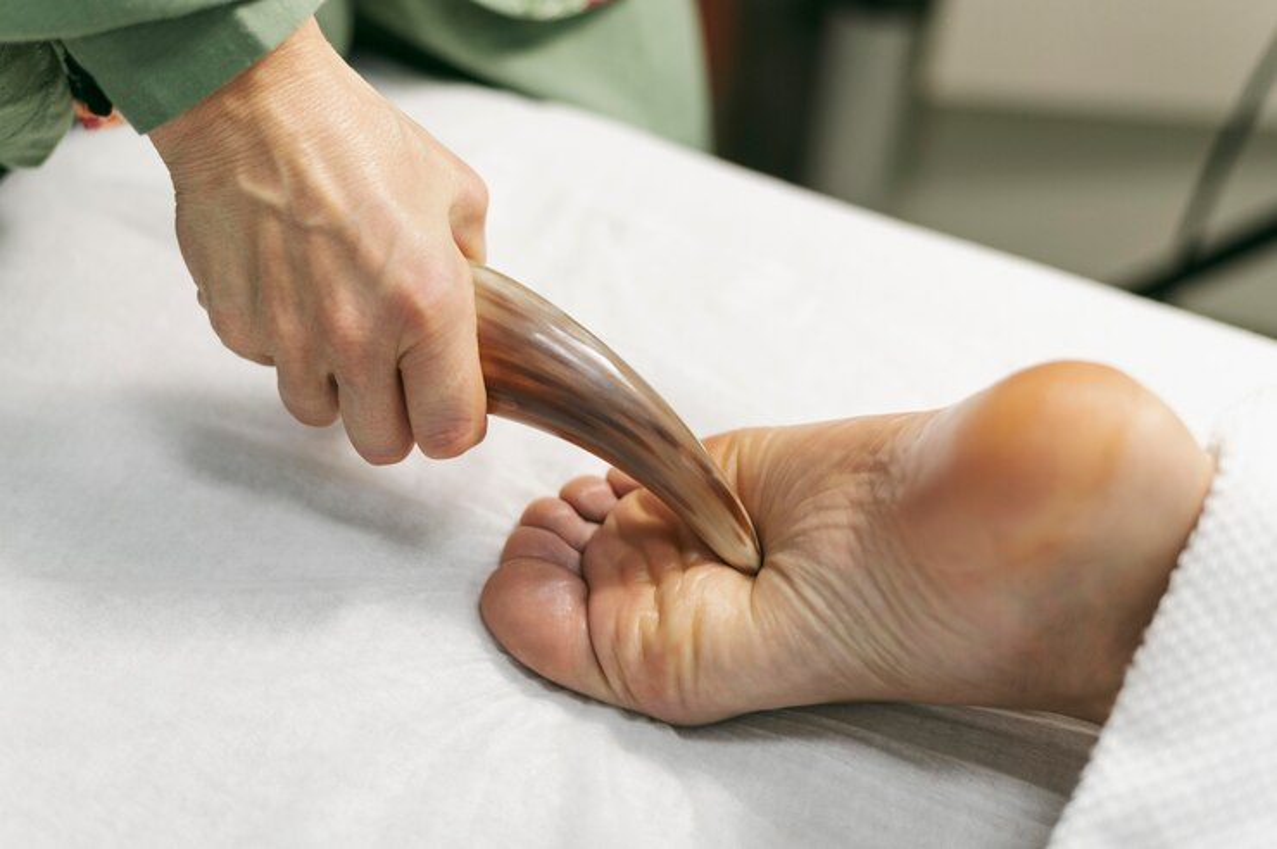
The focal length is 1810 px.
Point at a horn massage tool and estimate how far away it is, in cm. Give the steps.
Position in the image: (601, 411)
Opposite edges: (473, 273), (760, 553)
Span in pixels = √((760 - 473)² + (553 - 273)²) = 401 px
Physical span ≈ 11.0 cm
Distance = focal length · physical span / span in pixels = 1810 · 11.0 / 401 = 49.7 cm
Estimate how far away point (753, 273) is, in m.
0.631
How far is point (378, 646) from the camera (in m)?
0.489
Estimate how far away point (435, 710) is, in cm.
47.7
